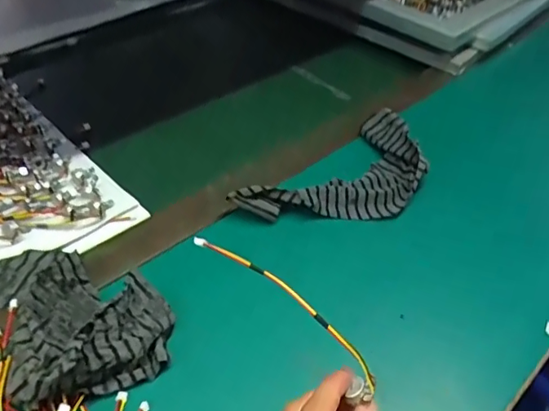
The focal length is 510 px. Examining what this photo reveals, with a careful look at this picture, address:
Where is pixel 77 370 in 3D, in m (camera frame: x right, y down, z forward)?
(-0.138, 0.115, 0.358)

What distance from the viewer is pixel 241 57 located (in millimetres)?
1008

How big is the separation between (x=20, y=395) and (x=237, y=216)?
0.842 feet

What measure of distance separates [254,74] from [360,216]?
0.564m

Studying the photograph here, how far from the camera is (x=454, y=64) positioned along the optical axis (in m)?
0.799

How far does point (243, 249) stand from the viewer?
56.6 centimetres

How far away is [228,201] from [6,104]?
1.114 feet

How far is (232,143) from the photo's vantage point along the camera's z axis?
3.552 feet

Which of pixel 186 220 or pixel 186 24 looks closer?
pixel 186 220

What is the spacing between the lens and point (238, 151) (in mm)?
1086

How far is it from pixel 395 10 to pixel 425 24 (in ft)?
0.239

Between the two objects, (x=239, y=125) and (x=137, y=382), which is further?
(x=239, y=125)

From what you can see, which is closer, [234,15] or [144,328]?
[144,328]

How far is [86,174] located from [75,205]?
0.167 ft

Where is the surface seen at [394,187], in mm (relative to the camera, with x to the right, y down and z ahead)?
(137, -20, 586)

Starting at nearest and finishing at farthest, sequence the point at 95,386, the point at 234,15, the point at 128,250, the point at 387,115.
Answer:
the point at 95,386
the point at 128,250
the point at 387,115
the point at 234,15

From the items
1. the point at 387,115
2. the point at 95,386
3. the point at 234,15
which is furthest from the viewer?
the point at 234,15

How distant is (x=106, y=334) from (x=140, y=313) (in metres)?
0.037

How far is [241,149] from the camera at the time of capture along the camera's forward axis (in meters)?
1.074

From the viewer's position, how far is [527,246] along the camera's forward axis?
1.343 m

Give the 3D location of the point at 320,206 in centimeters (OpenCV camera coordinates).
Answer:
(4.8, 0.1, 53.3)

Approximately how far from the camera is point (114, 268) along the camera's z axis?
50.8 cm

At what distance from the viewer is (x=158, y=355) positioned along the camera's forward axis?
395 mm
